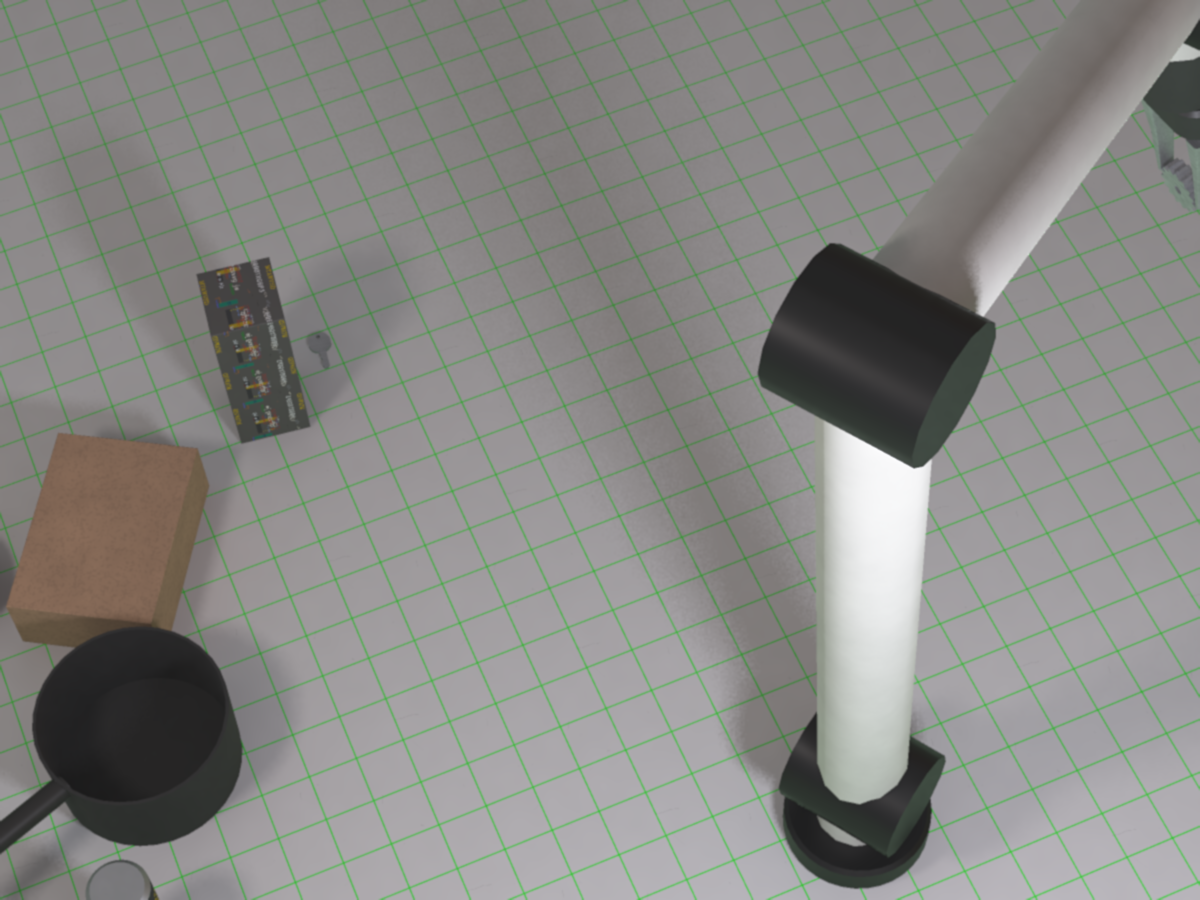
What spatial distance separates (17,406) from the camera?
2491 millimetres

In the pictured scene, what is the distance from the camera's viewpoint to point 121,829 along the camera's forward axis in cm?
221.6

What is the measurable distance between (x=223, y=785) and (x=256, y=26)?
0.892 m

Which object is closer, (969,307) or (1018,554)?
(969,307)

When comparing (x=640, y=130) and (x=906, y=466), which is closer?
(x=906, y=466)

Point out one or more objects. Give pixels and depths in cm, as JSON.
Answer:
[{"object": "gear", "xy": [1180, 183], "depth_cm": 210.5}, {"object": "pot", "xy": [133, 739], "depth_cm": 229.7}]

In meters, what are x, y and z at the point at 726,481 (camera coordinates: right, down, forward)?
(0.119, 0.030, 2.423)

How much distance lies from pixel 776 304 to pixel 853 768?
0.629m

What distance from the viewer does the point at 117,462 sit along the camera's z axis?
2.372 meters

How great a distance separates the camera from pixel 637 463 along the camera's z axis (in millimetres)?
2436

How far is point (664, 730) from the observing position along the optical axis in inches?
90.19

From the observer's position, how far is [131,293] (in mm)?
2556

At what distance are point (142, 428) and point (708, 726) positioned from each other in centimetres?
62.8

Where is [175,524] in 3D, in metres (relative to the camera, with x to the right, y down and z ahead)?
(-0.386, 0.068, 2.336)

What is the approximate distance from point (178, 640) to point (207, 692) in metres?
0.085

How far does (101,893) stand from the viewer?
2.083 meters

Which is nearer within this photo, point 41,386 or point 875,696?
point 875,696

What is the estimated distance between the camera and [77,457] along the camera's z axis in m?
2.376
